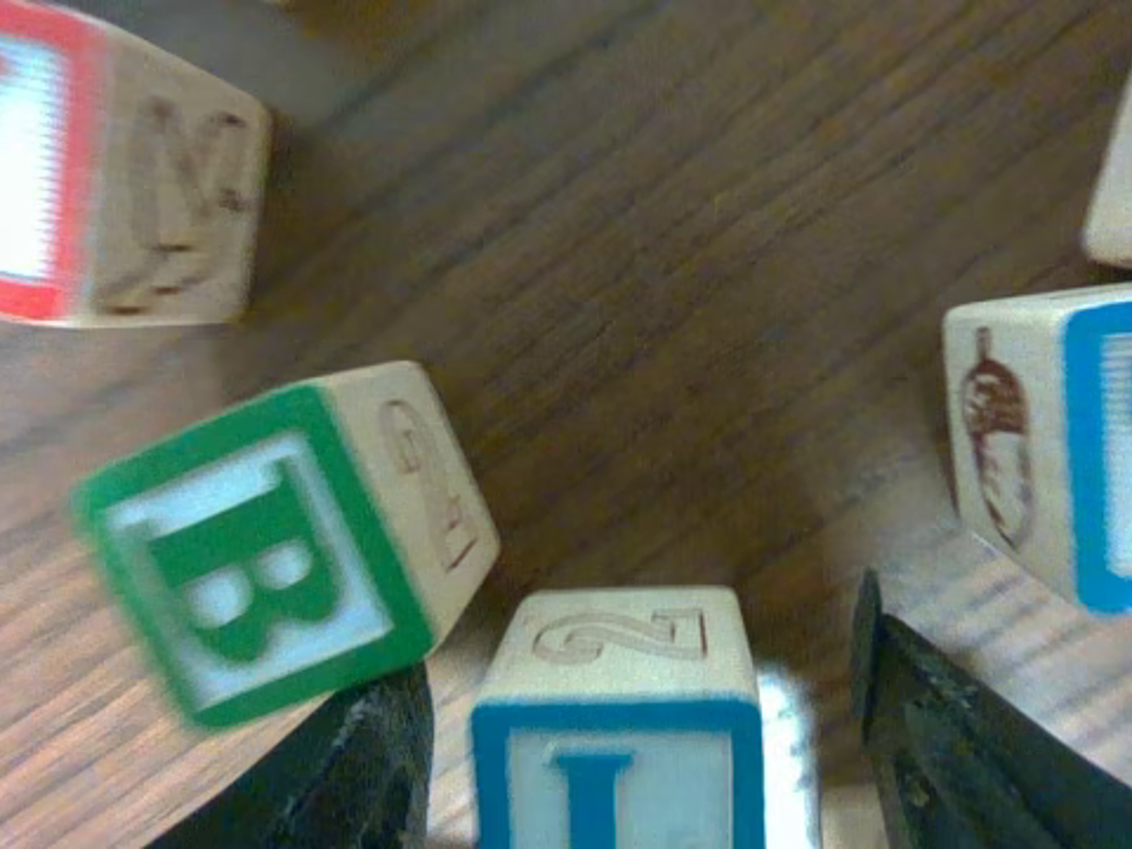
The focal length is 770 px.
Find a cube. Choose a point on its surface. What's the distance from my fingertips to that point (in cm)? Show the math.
Where the fingertips would meet: pixel (625, 701), depth ≈ 9.5 cm
Cube: pixel (291, 529), depth ≈ 7.4 cm
Forward = object depth - fingertip depth = 7.4 - 9.5 = -2.1 cm
Right of the fingertips ≈ -3.2 cm
Down from the fingertips ≈ -2.4 cm
Total distance = √(forward² + right² + down²) = √((-2.1)² + (-3.2)² + (-2.4)²) = 4.5 cm
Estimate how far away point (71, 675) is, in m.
0.11
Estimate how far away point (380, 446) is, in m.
0.08
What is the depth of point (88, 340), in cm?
10.4
